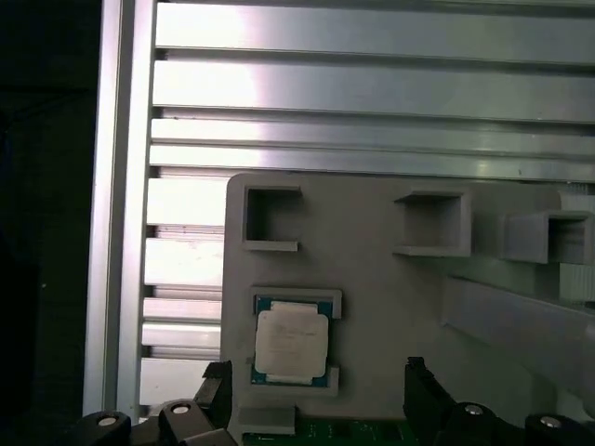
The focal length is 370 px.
depth order pixel <427, 384> vs pixel <323, 223> - farther ... Pixel <323, 223>.
more distant of pixel <544, 74> / pixel <59, 85> ... Pixel <59, 85>.
pixel <138, 382> camera depth ... 24.3 centimeters.
camera depth of pixel <280, 262> ... 23.8 centimeters.
pixel <150, 209> distance to camera ... 24.6 centimeters.
